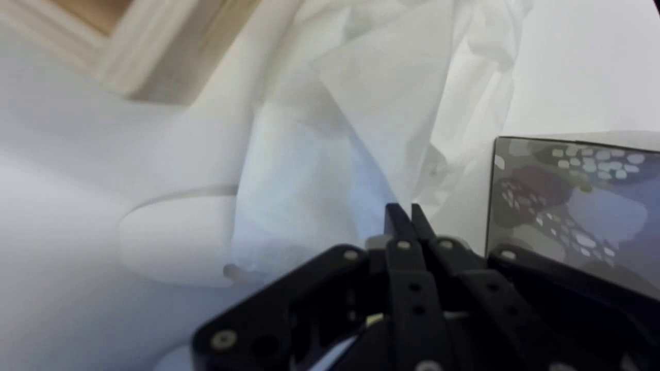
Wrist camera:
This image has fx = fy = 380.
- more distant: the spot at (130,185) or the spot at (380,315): the spot at (130,185)
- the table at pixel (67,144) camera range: 7.9 inches
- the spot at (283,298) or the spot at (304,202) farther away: the spot at (304,202)
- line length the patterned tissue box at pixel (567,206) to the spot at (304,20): 7.1 inches
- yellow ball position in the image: not visible
